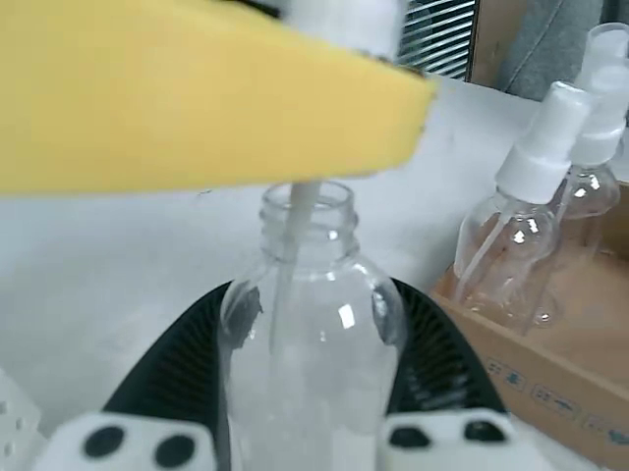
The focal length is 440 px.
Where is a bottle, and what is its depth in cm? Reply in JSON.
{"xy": [309, 360], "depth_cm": 10.5}
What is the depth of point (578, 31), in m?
0.438
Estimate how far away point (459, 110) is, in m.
0.567
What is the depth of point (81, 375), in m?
0.266
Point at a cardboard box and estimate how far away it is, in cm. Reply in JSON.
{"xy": [560, 377], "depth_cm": 19.9}
